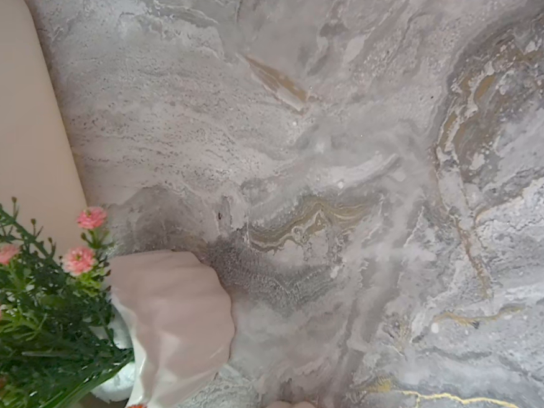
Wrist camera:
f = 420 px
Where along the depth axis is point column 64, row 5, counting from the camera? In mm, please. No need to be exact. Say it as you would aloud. Three hundred thirty-seven millimetres
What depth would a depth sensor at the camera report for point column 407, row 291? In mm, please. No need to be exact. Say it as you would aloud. Two hundred twenty-four millimetres
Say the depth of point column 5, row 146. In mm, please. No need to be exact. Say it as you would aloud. Two hundred seventy-six millimetres
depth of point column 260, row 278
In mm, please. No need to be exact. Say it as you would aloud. Two hundred sixty-five millimetres
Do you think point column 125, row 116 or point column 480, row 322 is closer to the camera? Point column 480, row 322
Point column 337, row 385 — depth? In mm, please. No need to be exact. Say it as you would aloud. Two hundred forty-two millimetres
